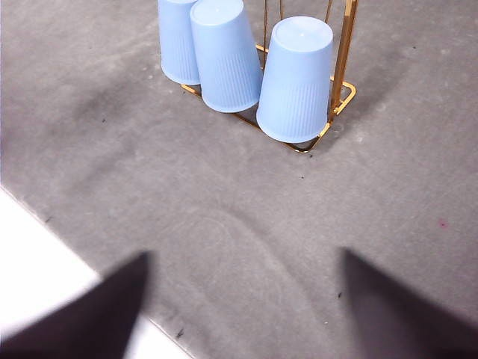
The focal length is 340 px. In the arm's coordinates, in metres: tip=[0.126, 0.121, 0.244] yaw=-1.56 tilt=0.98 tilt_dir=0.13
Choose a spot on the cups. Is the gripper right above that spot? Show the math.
Cups: at (295, 81)
Where the gripper would land: (287, 349)
Error right in the image ≈ 0.029 m
Error up in the image ≈ 0.210 m
Image right, in the arm's axes = (cos(yaw), sin(yaw)) = (cos(-1.56), sin(-1.56)) = (0.011, -1.000)
Image up, in the arm's axes = (-sin(yaw), cos(yaw)) = (1.000, 0.011)
Move = error right * image right + error up * image up = 0.029 * (0.011, -1.000) + 0.210 * (1.000, 0.011) = (0.210, -0.027) m
Goal = tip + move = (0.126, 0.121) + (0.210, -0.027) = (0.336, 0.094) m
Length of the move = sqrt(0.210^2 + (-0.027)^2) = 0.212 m
Lined up (within 0.02 m)? 0.212 >= 0.02, so no
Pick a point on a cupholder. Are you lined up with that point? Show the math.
Cupholder: at (343, 60)
Where the gripper would land: (287, 349)
Error right in the image ≈ 0.084 m
Error up in the image ≈ 0.262 m
Image right, in the arm's axes = (cos(yaw), sin(yaw)) = (cos(-1.56), sin(-1.56)) = (0.011, -1.000)
Image up, in the arm's axes = (-sin(yaw), cos(yaw)) = (1.000, 0.011)
Move = error right * image right + error up * image up = 0.084 * (0.011, -1.000) + 0.262 * (1.000, 0.011) = (0.263, -0.081) m
Goal = tip + move = (0.126, 0.121) + (0.263, -0.081) = (0.389, 0.040) m
Length of the move = sqrt(0.263^2 + (-0.081)^2) = 0.275 m
Lined up (within 0.02 m)? 0.275 >= 0.02, so no
